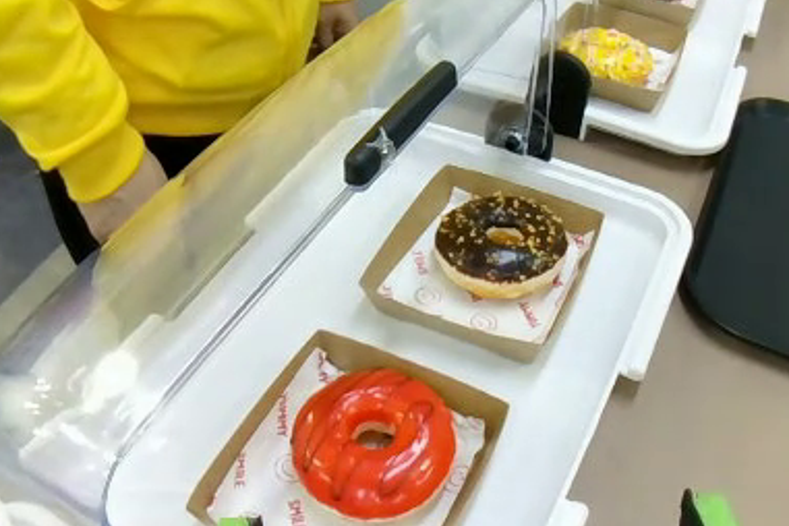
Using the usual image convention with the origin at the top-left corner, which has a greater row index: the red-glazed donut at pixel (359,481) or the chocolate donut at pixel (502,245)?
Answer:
the red-glazed donut
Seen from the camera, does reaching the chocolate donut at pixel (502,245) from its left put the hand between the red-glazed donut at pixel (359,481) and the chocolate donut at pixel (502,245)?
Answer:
yes
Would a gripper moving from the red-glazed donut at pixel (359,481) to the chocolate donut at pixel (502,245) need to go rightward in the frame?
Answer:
yes
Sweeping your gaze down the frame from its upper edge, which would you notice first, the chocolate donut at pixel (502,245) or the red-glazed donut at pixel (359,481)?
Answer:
the chocolate donut
